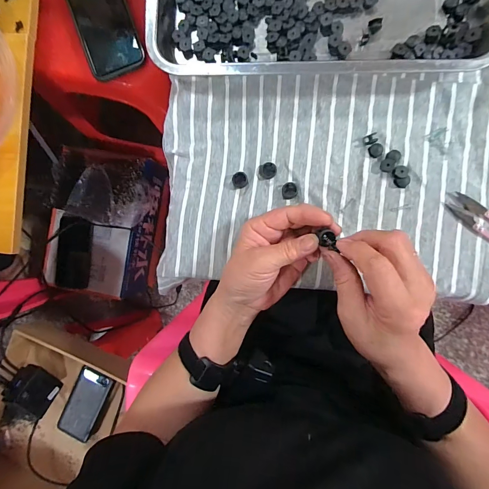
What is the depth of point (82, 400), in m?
0.67
